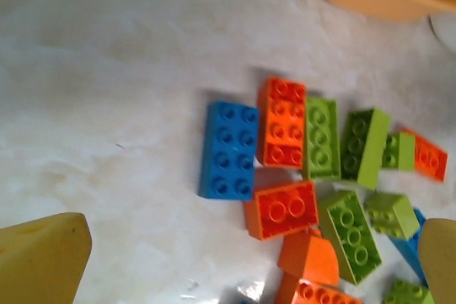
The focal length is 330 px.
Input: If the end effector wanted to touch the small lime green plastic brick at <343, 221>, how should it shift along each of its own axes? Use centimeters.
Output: right 7, down 12 and forward 12
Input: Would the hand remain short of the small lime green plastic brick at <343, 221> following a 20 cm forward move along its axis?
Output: No.
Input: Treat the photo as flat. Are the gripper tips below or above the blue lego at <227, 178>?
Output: Below.
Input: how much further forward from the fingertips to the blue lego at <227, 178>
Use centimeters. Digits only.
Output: 10
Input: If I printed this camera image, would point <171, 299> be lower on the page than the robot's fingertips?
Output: Yes.
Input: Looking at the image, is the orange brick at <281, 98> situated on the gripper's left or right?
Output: right
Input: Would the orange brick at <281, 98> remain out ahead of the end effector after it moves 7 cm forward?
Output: Yes.
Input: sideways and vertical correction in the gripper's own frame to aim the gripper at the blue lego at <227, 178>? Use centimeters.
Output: left 2 and down 6
